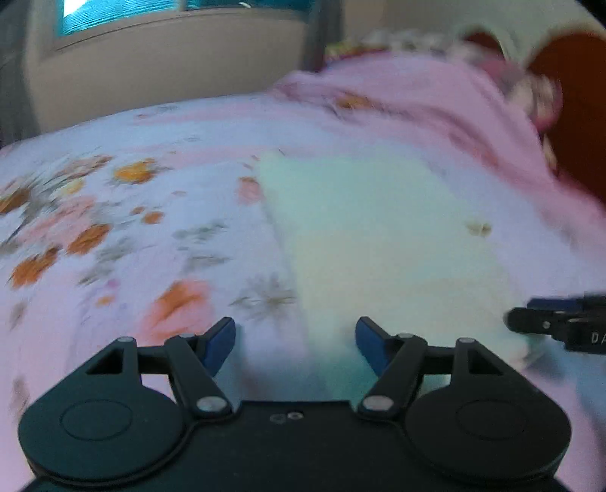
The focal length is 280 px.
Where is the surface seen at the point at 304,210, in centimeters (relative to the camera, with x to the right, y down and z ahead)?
(0.6, -4.4, 25.8)

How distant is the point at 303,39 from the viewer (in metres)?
1.246

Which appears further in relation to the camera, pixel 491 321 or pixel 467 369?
pixel 491 321

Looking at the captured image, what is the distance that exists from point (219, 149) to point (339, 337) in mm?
324

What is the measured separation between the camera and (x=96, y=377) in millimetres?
59

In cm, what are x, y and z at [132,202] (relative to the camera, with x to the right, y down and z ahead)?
(-17.5, -5.8, 25.8)

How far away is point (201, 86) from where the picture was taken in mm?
1253

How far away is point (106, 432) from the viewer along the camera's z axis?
4.1 centimetres

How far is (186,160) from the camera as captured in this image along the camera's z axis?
1.118ft

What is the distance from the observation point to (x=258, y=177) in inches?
12.09

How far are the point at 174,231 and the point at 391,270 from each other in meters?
0.181

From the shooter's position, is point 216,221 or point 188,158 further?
point 188,158

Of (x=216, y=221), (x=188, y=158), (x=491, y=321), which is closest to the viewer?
(x=491, y=321)

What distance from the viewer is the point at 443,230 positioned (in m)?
0.254

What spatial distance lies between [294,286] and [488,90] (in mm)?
609

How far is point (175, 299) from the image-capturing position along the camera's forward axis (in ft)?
0.565

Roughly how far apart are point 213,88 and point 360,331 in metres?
1.577

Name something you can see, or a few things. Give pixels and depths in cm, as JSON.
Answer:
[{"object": "flowered sheet", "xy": [125, 235], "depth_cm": 21.6}]
